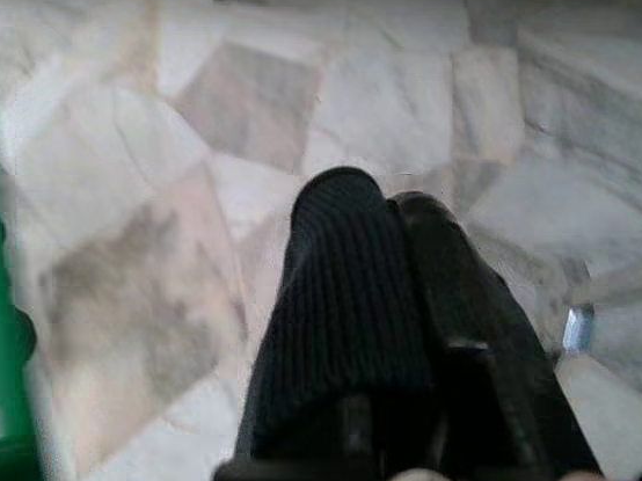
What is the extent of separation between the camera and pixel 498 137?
863 millimetres

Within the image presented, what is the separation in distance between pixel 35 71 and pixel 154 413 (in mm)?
725

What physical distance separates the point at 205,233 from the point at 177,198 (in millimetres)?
87

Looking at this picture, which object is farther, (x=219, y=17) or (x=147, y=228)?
(x=219, y=17)

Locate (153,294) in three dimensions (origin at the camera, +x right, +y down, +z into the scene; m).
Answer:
(-0.267, 0.086, 0.740)

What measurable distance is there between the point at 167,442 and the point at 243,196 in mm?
400

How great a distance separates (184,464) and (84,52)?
0.813 meters

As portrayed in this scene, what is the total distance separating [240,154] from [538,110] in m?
0.570

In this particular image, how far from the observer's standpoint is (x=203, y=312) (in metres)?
0.729

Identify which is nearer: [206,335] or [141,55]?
[206,335]

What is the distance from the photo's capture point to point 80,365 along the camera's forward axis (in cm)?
69.3

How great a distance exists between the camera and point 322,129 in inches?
34.19

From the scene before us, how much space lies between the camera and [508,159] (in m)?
0.846

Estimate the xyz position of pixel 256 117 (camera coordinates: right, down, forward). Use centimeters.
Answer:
(-12.2, -23.4, 87.8)

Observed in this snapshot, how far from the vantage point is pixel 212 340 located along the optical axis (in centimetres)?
71.1

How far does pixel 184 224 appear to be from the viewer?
0.792 m

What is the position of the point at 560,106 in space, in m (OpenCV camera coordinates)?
(0.459, -0.258, 0.891)

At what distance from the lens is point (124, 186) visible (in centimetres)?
82.0

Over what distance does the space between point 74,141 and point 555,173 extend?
884 mm

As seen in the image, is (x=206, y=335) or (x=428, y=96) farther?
(x=428, y=96)

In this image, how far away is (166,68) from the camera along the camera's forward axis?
0.924m
